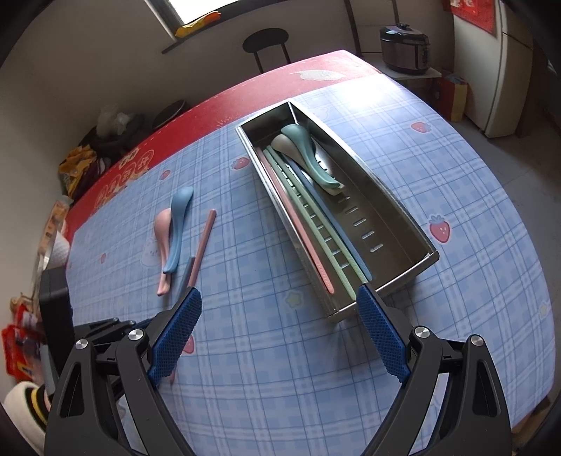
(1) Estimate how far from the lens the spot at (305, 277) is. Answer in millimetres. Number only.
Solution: 197
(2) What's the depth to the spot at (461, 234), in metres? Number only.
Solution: 0.156
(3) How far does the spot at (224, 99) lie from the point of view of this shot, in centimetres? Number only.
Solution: 44.6
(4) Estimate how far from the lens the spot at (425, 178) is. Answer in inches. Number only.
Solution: 7.7
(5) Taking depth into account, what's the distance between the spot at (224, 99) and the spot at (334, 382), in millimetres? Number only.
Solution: 571
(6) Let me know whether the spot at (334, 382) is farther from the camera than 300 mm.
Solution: No.
